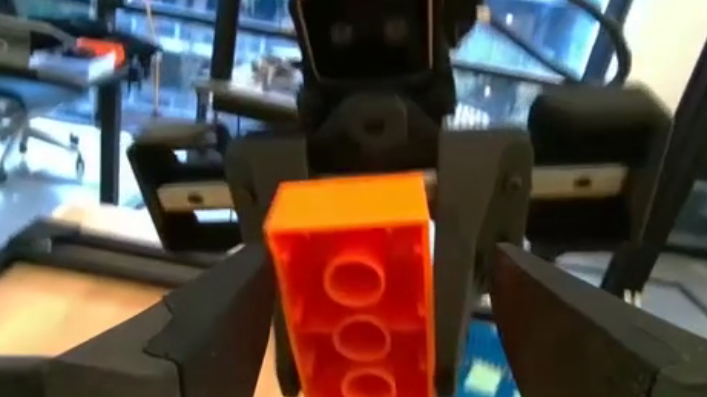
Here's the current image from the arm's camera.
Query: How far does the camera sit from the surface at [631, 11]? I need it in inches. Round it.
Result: about 116 in
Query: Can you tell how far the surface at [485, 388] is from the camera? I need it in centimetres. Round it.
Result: about 49 cm
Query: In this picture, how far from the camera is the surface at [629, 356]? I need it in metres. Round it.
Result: about 0.06 m
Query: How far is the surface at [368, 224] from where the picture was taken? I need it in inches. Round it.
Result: about 4 in
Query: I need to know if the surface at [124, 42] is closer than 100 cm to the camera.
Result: no
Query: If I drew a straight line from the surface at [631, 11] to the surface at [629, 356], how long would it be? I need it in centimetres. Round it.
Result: about 349 cm
